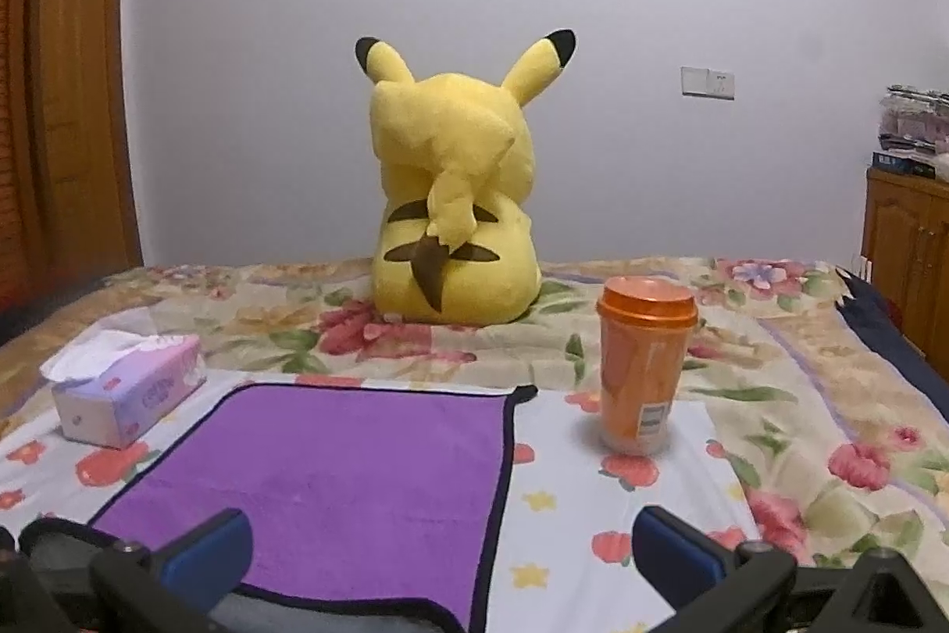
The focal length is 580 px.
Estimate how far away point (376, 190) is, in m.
1.741
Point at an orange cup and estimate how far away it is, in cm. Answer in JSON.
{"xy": [647, 317], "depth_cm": 40.2}
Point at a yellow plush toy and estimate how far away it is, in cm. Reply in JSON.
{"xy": [452, 144], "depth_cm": 68.0}
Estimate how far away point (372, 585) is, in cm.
32.9
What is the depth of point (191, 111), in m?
1.706
